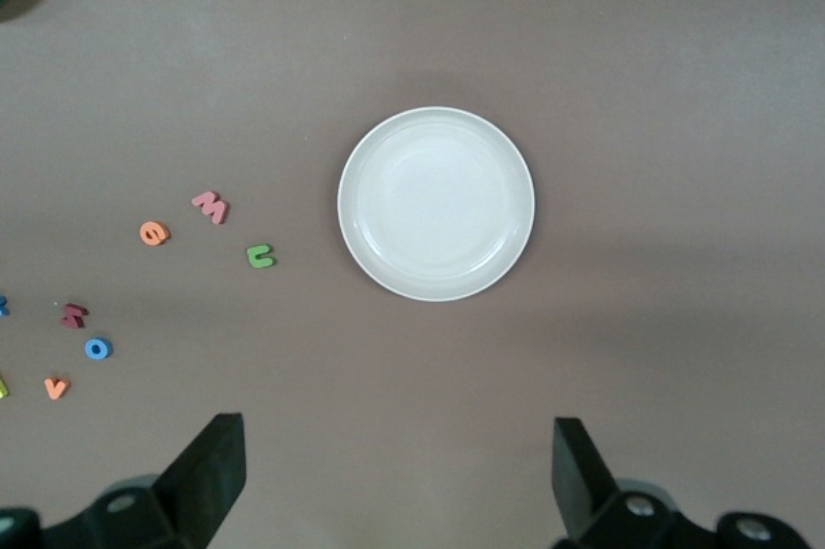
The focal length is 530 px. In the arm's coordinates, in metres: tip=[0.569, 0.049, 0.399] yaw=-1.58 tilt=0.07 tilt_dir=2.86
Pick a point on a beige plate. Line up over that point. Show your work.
Beige plate: at (435, 203)
Going straight down, the gripper lands at: (431, 225)
Gap right in the picture ≈ 0.005 m
Gap up in the picture ≈ 0.023 m
Picture right, in the arm's axes = (cos(yaw), sin(yaw)) = (cos(-1.58), sin(-1.58)) = (-0.009, -1.000)
Picture up, in the arm's axes = (-sin(yaw), cos(yaw)) = (1.000, -0.009)
Move = gap right × picture right + gap up × picture up = 0.005 × (-0.009, -1.000) + 0.023 × (1.000, -0.009) = (0.023, -0.005) m
New position = tip + move = (0.569, 0.049) + (0.023, -0.005) = (0.592, 0.044) m
Distance to move = √(0.023² + (-0.005)²) = 0.024 m
Lined up already (within 0.02 m)? 0.024 ≥ 0.02, so no
